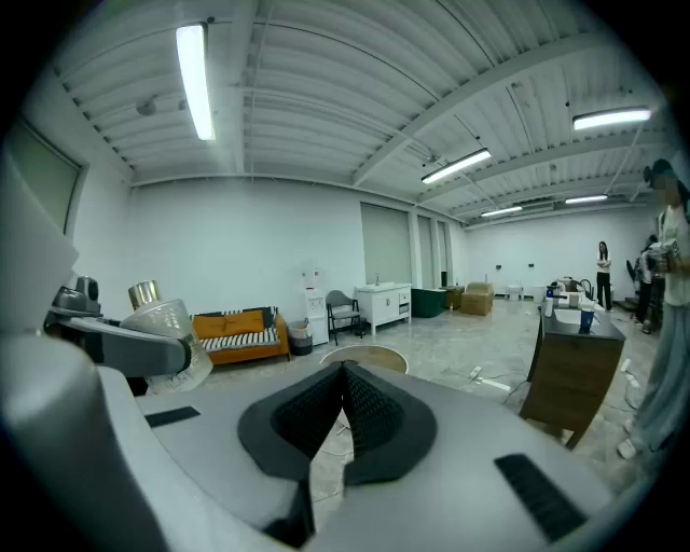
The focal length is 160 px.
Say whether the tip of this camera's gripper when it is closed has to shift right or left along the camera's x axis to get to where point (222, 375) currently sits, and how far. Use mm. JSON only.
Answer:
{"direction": "left", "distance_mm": 1400}

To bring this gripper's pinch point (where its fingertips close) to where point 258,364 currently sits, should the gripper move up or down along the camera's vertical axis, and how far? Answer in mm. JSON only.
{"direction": "down", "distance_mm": 1020}

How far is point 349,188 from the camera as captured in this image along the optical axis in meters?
2.951

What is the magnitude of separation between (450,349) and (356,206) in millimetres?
2883

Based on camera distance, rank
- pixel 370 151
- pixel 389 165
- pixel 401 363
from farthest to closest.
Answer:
pixel 389 165 > pixel 370 151 > pixel 401 363

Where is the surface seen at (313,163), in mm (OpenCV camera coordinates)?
(-482, -1883, 2268)

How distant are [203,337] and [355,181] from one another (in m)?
3.341

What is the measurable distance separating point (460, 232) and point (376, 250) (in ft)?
13.124

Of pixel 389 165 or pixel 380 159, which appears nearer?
pixel 380 159

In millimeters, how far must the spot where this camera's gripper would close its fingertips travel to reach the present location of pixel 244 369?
2231

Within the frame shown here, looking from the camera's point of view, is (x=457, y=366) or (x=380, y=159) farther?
(x=380, y=159)

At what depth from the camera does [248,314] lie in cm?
208.1

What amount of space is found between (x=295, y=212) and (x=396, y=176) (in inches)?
80.12

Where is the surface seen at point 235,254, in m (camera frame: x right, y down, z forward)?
(-1.570, -0.373, 2.116)

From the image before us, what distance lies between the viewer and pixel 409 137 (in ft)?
4.900

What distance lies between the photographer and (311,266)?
2393 mm

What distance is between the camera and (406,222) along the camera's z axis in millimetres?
3937

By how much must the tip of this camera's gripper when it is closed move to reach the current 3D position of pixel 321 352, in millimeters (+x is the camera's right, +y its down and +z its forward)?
(-293, 950, 2064)

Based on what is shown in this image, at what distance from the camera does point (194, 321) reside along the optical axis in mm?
1731

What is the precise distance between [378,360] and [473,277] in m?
5.869

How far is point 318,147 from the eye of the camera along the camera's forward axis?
191.8cm

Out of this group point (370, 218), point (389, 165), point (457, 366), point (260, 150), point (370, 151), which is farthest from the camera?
point (370, 218)

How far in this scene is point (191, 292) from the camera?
1827 millimetres

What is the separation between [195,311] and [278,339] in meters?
1.384

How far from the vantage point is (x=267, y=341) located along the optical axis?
1725 millimetres

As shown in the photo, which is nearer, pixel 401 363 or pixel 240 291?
pixel 401 363

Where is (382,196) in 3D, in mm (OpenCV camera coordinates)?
(873, -1882, 3374)
